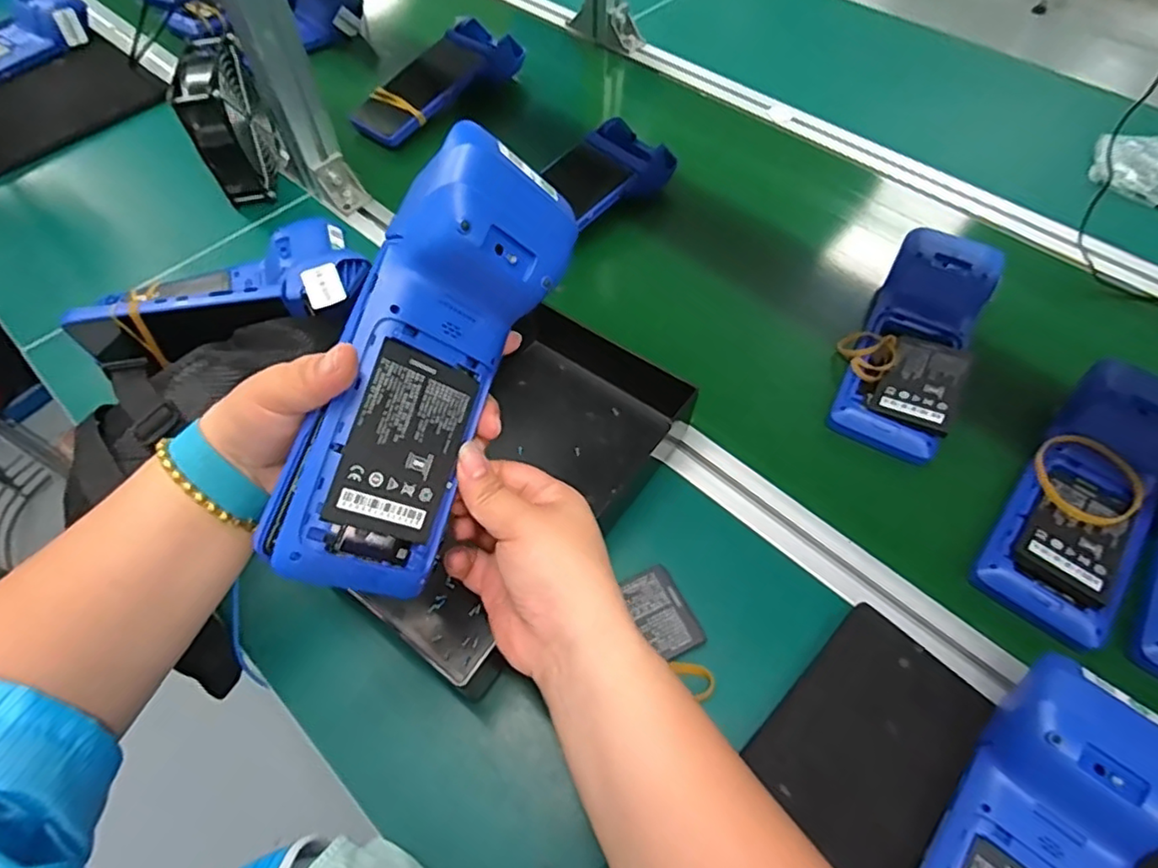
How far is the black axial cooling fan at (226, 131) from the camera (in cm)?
62.1
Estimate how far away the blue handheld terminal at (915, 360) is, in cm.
51.5
